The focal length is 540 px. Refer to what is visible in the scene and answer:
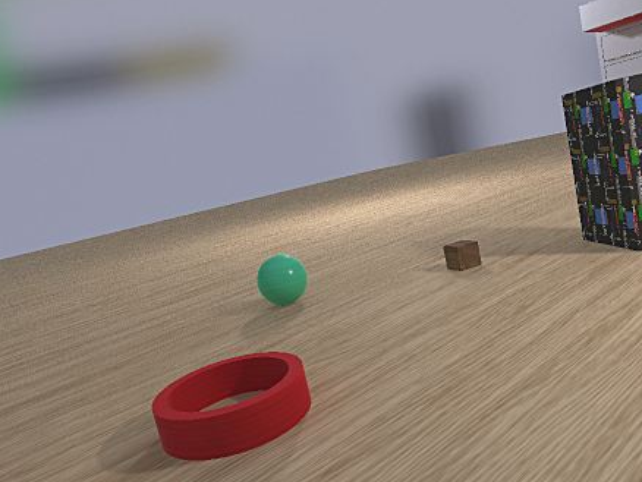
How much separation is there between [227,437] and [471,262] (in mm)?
371

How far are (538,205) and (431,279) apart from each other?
0.432 metres

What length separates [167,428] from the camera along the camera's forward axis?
29.6 cm

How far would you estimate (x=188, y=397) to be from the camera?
13.79 inches

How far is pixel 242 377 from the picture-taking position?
1.211ft

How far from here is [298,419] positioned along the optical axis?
308mm

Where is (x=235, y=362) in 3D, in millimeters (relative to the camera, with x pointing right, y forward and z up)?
(-59, 368, -84)

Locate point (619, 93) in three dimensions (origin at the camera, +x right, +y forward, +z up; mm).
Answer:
(268, 481, 133)

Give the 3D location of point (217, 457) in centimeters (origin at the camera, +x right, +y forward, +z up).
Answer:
(-5.5, 28.7, -11.6)

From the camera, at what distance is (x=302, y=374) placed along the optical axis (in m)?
0.323

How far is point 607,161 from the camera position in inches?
20.35

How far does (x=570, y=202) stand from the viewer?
86.4 centimetres

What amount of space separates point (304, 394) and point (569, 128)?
43.0cm

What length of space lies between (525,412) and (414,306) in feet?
0.731

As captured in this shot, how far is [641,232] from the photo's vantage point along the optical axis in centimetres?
49.7

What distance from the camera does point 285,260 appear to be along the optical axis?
58.5 cm
